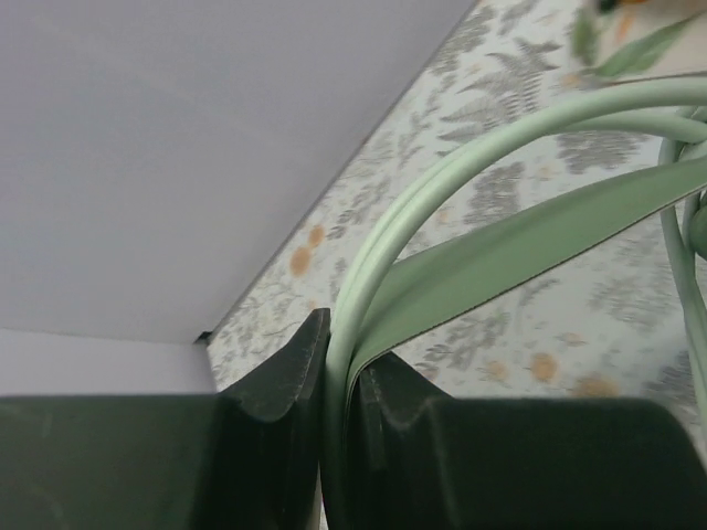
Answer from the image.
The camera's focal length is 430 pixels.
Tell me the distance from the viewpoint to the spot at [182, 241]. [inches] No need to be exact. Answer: 22in, roughly.
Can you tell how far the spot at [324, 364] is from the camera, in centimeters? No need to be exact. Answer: The camera is 10cm from the spot at [324, 364].
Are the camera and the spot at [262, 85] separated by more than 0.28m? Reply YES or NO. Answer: YES
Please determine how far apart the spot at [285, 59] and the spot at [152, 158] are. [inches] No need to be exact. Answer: Just about 7in.
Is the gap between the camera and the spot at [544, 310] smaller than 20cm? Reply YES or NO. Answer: NO
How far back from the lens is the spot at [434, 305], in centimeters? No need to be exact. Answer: About 10cm.
